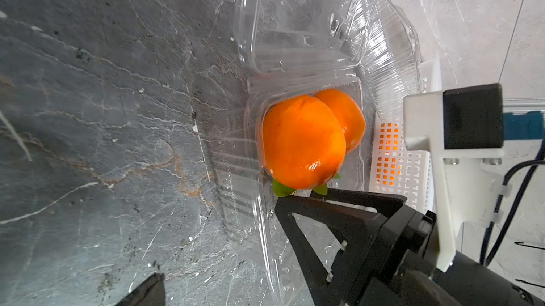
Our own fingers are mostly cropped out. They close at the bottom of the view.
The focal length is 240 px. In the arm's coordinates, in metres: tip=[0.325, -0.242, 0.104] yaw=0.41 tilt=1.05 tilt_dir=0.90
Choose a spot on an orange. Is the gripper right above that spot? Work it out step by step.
Orange: pixel (303, 132)
Where the gripper would land: (160, 241)
Offset right in the image ~ 0.068 m
Offset up in the image ~ 0.060 m
Image right, in the arm's axes = (cos(yaw), sin(yaw)) = (cos(0.41), sin(0.41)) = (0.917, 0.399)
Image up, in the arm's axes = (-sin(yaw), cos(yaw)) = (-0.399, 0.917)
Move = offset right * image right + offset up * image up = 0.068 * (0.917, 0.399) + 0.060 * (-0.399, 0.917) = (0.038, 0.082) m
Goal = tip + move = (0.325, -0.242) + (0.038, 0.082) = (0.363, -0.160) m
Length of the move = sqrt(0.038**2 + 0.082**2) = 0.090 m
Lined up (within 0.02 m)? 0.090 >= 0.02, so no
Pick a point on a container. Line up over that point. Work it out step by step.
Container: pixel (291, 5)
Where the gripper would land: (160, 241)
Offset right in the image ~ 0.128 m
Offset up in the image ~ 0.177 m
Image right, in the arm's axes = (cos(yaw), sin(yaw)) = (cos(0.41), sin(0.41)) = (0.917, 0.399)
Image up, in the arm's axes = (-sin(yaw), cos(yaw)) = (-0.399, 0.917)
Move = offset right * image right + offset up * image up = 0.128 * (0.917, 0.399) + 0.177 * (-0.399, 0.917) = (0.047, 0.213) m
Goal = tip + move = (0.325, -0.242) + (0.047, 0.213) = (0.372, -0.029) m
Length of the move = sqrt(0.047**2 + 0.213**2) = 0.218 m
Lined up before the move (within 0.02 m)? 0.218 >= 0.02, so no
